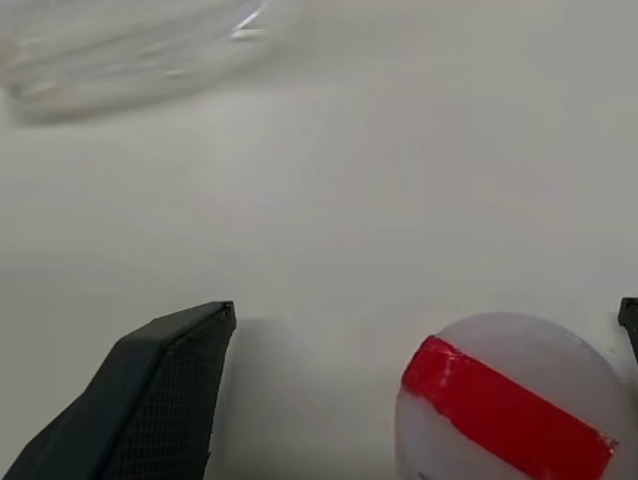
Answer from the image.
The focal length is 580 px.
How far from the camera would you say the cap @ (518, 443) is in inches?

3.0 inches

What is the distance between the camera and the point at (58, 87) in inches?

5.9 inches

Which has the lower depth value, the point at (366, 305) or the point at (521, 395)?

the point at (521, 395)

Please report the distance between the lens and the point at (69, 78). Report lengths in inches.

5.9 inches

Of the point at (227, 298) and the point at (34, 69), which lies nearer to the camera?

the point at (227, 298)

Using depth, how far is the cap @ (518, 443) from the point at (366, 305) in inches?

1.4 inches

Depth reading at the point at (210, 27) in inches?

5.9 inches

